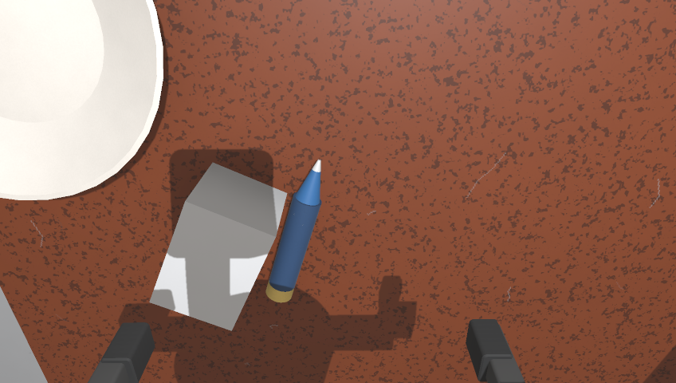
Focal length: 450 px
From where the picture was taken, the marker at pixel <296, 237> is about 253mm away.
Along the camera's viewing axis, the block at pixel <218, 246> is 218mm out.
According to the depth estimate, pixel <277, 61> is 228mm from the camera.
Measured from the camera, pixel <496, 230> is 269mm away.
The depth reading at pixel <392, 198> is 261mm.
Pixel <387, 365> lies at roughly 317mm from the camera.
